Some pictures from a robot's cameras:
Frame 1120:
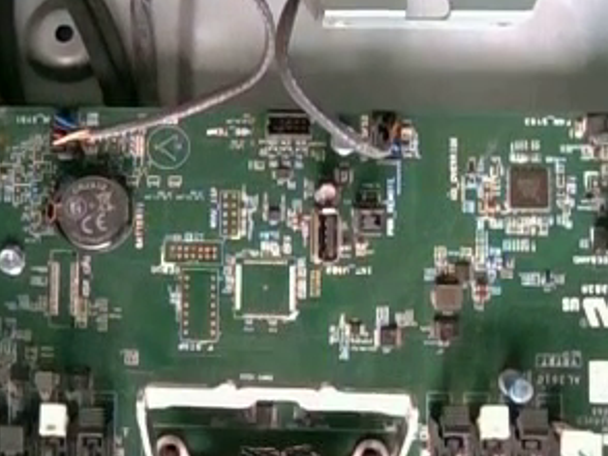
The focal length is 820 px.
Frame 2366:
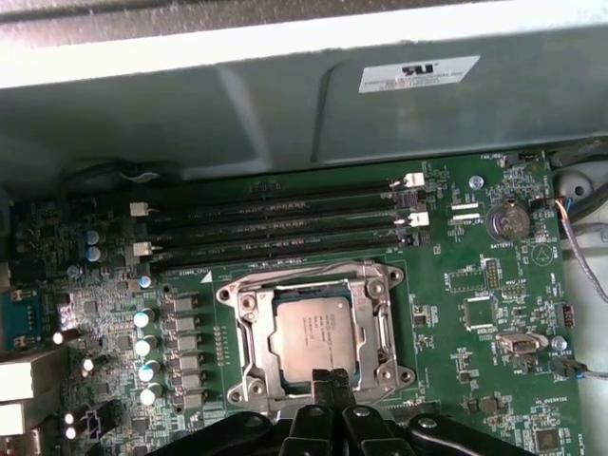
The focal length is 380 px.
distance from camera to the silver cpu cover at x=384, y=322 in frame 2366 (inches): 7.9
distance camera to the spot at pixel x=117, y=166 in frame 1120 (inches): 9.1
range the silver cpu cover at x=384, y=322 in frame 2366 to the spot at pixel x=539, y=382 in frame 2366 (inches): 3.8
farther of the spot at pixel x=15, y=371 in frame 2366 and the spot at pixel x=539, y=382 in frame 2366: spot at pixel x=539, y=382 in frame 2366
